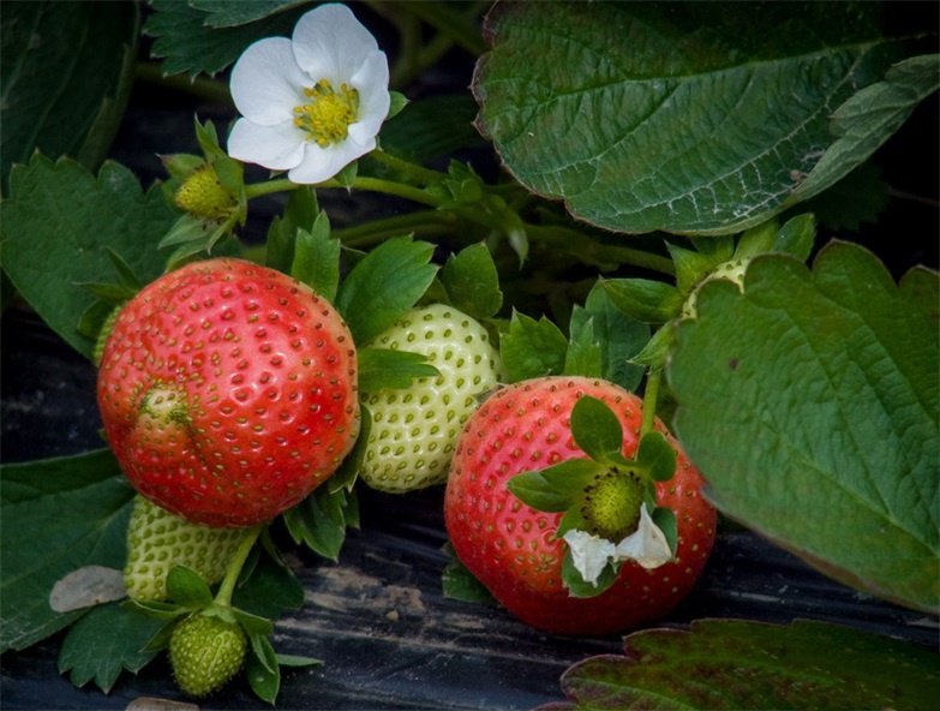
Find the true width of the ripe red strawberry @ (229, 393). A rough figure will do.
That'd be about 4 cm.
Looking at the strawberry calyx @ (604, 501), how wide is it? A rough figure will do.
Probably around 2 cm.
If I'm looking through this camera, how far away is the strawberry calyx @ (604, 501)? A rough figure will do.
24 cm.
